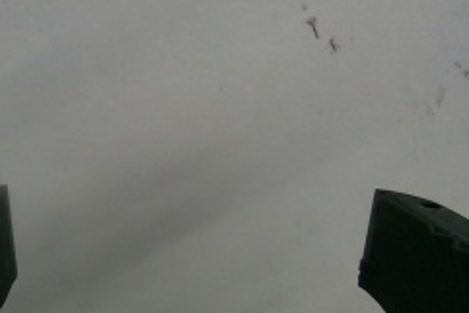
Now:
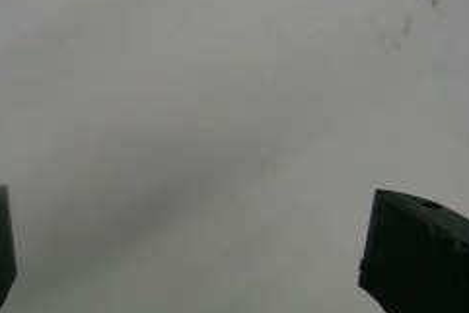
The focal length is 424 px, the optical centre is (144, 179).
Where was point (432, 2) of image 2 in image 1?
[465, 73]
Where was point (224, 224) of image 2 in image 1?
[258, 286]
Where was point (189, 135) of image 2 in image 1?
[225, 196]
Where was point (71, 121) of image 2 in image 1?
[108, 180]
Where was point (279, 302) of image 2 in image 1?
out of view
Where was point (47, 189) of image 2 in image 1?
[82, 247]
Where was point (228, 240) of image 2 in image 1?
[261, 302]
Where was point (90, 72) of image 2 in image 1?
[130, 133]
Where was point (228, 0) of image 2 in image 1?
[267, 67]
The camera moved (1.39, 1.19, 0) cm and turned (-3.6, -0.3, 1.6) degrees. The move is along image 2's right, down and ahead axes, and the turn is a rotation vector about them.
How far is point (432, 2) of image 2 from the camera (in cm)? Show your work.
Match in image 1: (465, 73)
Lens distortion: small
Without the rotation = (465, 73) rotated by (3.6, 0.3, -1.6) degrees = (471, 34)
Disparity in x = 471 - 432 = 39 px
Pixels from centre = 471 - 144 = 327 px
Depth = (focal length · move right - pixels from centre · move ahead) / disparity = (424 · 1.39 - 327 · 0) / 39 = (589.36 - 0) / 39 = 589.36 / 39 = 15.1 cm
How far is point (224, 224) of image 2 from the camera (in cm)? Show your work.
Match in image 1: (258, 286)
Lens distortion: small
Without the rotation = (258, 286) rotated by (3.6, 0.3, -1.6) degrees = (261, 255)
Disparity in x = 261 - 224 = 37 px
Pixels from centre = 261 - 144 = 117 px
Depth = (focal length · move right - pixels from centre · move ahead) / disparity = (424 · 1.39 - 117 · 0) / 37 = (589.36 - 0) / 37 = 589.36 / 37 = 15.9 cm
